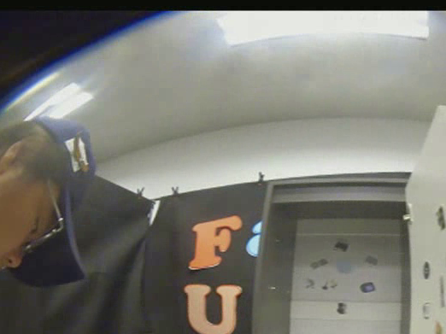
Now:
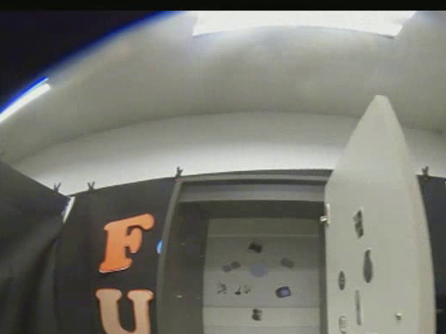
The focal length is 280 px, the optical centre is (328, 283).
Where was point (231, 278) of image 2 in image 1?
[319, 274]
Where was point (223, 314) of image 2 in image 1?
[310, 307]
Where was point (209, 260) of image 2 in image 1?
[298, 257]
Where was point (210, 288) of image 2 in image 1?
[299, 283]
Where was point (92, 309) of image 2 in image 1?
[180, 303]
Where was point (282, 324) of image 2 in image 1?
[365, 317]
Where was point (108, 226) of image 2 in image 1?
[196, 227]
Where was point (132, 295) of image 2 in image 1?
[220, 290]
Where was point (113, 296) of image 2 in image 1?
[201, 291]
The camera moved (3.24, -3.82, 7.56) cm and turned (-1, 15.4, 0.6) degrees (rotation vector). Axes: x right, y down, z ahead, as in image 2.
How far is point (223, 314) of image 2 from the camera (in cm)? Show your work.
In image 1: (310, 307)
Lens distortion: too large to triangulate
Estimated depth ≈ 91.1 cm
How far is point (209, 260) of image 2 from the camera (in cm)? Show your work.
In image 1: (298, 257)
Lens distortion: too large to triangulate
Estimated depth ≈ 91.0 cm
